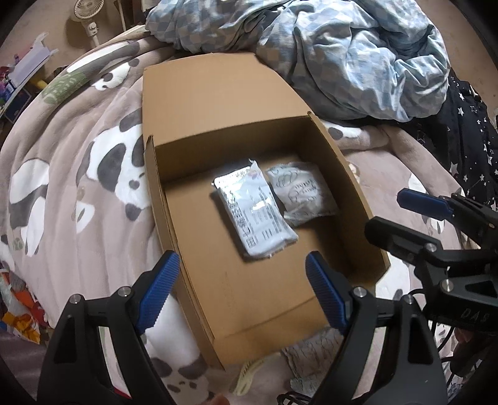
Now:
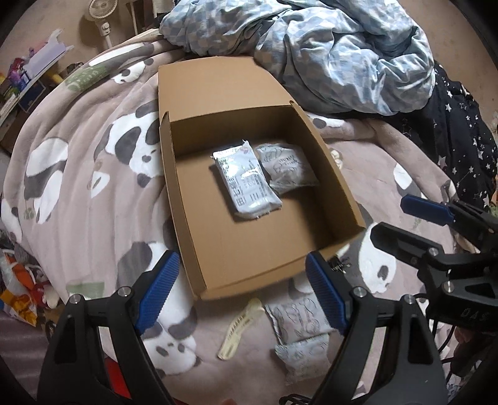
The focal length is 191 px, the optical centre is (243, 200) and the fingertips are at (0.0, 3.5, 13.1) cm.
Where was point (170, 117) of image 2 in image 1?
[154, 142]
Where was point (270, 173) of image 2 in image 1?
[284, 201]
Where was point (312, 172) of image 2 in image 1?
[332, 198]
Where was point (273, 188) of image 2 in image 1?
[288, 221]
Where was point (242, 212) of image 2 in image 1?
[253, 254]
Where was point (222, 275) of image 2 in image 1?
[232, 322]
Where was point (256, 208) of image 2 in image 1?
[269, 248]
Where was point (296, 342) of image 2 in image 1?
[311, 375]
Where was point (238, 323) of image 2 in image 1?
[252, 364]
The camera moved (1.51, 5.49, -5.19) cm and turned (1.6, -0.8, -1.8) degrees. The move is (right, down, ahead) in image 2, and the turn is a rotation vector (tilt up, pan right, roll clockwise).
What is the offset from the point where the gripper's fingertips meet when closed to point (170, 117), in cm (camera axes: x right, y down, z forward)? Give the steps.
Same point in image 1: (154, 142)
Lens distortion: too large to triangulate
Depth ≈ 25.1 cm
Right of the camera ≈ -10.9 cm
Down from the camera ≈ -12.3 cm
Offset = (right, down, depth) - fingertips = (-10.9, -12.3, 25.1) - (0.0, 3.5, 13.1) = (-10.9, -15.8, 12.0) cm
Between the fingers? no
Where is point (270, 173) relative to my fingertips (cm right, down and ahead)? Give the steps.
Same point in image 1: (284, 201)
Lens distortion: small
Without the rotation = (284, 201) rotated by (-1.6, 0.8, 1.8) degrees = (287, 208)
Parallax in y = 208 - 173 = 35 px
Pixels from centre = 208 - 200 = 8 px
Depth = (focal length × move down - pixels from centre × move ahead) / parallax = (191 × 5.49 - 8 × (-5.19)) / 35 = (1048.59 - (-41.52)) / 35 = 1090.11 / 35 = 31.1 cm
Right of the camera ≈ 4.5 cm
Down from the camera ≈ -4.6 cm
Offset = (right, down, depth) - fingertips = (4.5, -4.6, 31.1) - (0.0, 3.5, 13.1) = (4.5, -8.1, 18.0) cm
Between the fingers? no
